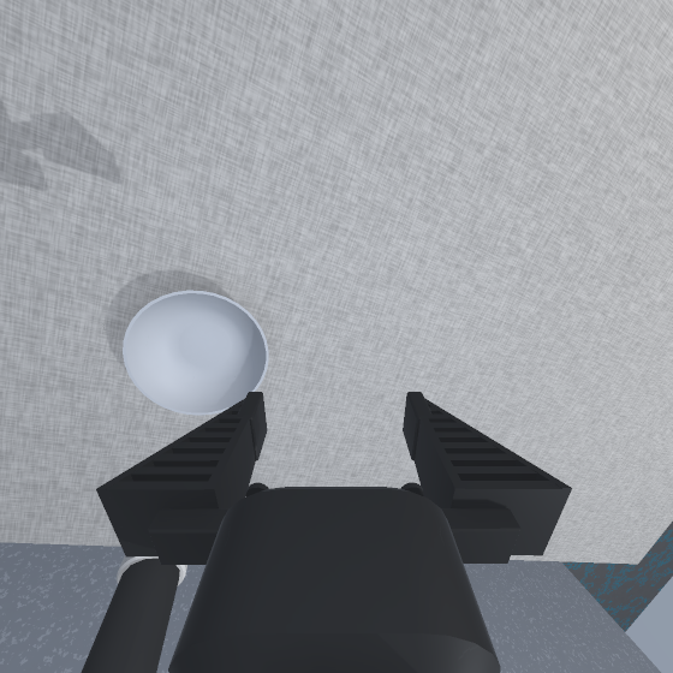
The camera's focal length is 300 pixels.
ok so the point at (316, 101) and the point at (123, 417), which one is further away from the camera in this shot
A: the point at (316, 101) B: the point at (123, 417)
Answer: B
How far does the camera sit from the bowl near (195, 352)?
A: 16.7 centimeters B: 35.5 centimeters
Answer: B
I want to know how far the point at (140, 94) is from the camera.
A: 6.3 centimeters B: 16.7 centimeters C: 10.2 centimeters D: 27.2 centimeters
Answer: D
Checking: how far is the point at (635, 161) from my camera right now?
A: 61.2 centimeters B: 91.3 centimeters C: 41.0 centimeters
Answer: C
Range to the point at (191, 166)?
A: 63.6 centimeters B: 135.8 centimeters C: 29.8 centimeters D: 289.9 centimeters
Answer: C
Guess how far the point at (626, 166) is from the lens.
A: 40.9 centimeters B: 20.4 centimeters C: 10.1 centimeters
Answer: A
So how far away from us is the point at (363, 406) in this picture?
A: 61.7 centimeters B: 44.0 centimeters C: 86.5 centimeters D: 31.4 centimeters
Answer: B
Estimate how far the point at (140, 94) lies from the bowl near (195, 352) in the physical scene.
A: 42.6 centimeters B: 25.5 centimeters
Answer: B
